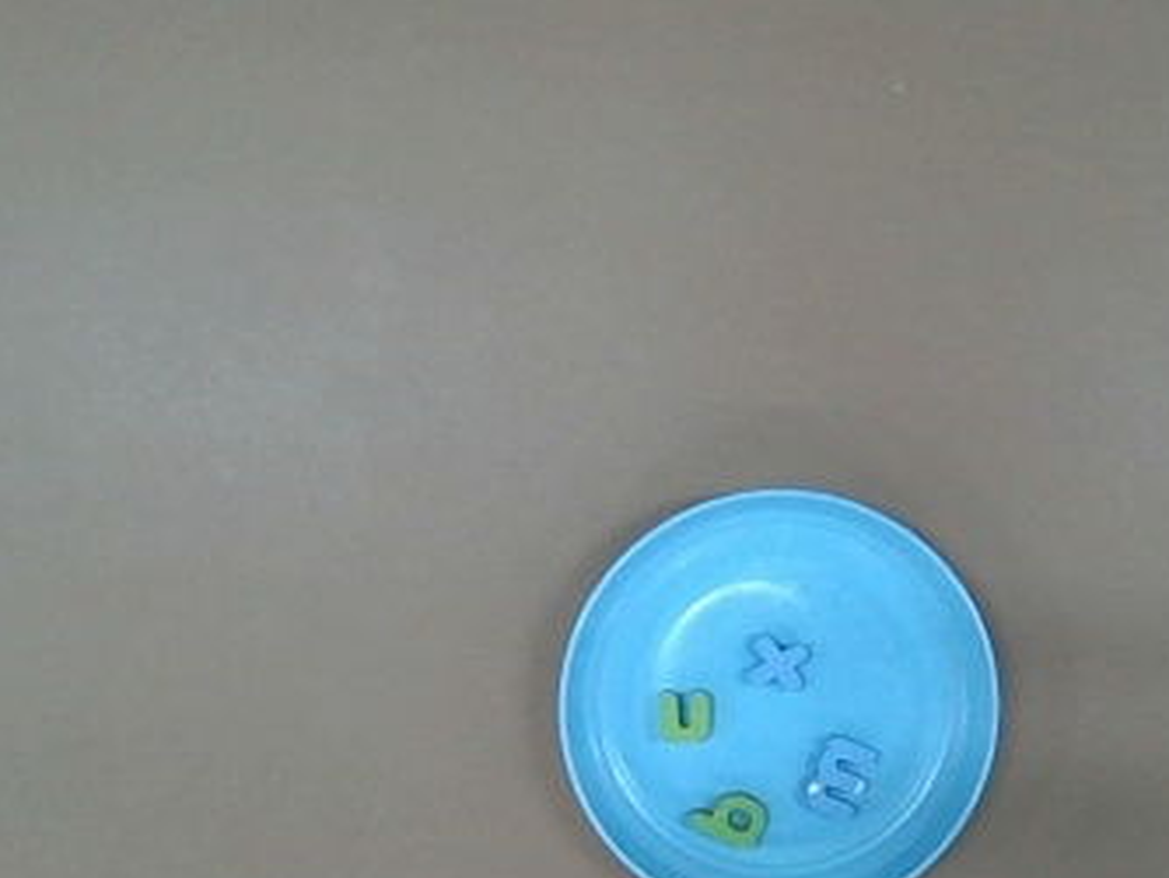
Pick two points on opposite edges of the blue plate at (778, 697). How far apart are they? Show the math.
Real size ~ 19.9 cm
Edge pixels: (561, 708), (995, 708)
Size in the image = 995 - 561 = 434 px
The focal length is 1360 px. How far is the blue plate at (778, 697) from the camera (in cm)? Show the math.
Depth = focal length * real size / size in the image = 1360 * 19.9 / 434 = 62.4 cm
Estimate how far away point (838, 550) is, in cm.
63.1
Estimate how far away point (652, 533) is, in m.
0.608
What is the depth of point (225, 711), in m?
0.637
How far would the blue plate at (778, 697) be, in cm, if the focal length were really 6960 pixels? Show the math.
Depth = focal length * real size / size in the image = 6960 * 19.9 / 434 = 319.1 cm
